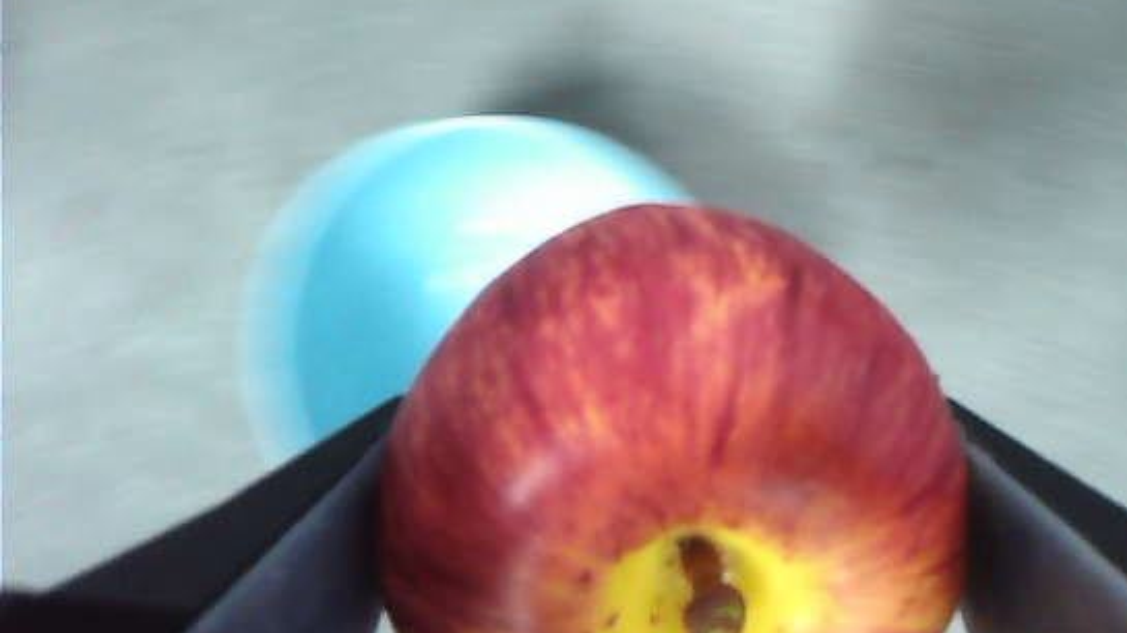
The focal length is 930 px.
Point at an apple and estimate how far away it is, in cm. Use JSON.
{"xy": [677, 447], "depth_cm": 9.1}
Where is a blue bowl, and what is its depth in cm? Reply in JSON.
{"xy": [383, 247], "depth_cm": 26.8}
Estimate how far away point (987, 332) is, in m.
0.267
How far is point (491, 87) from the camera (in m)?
0.284
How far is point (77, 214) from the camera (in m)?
0.307
